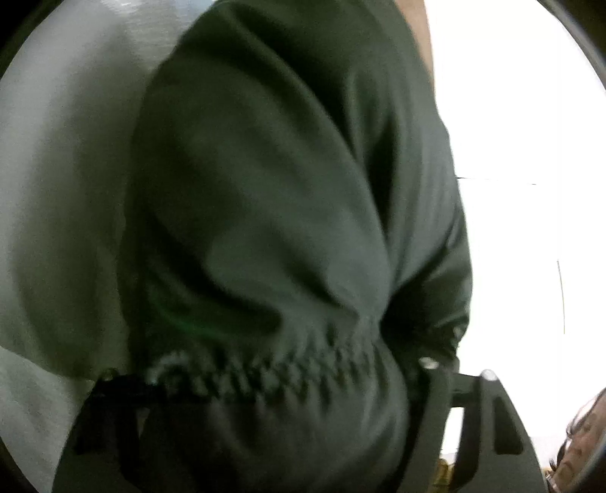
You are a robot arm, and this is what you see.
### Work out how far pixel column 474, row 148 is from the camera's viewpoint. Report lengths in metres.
Around 1.334 metres.

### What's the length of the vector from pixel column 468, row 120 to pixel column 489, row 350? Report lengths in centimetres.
Straight line: 191.8 centimetres.

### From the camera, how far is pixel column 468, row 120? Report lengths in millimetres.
1129 millimetres.

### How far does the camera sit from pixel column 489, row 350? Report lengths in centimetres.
144.5 centimetres.

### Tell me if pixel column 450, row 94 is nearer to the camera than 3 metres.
Yep

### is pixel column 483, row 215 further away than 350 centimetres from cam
Nope

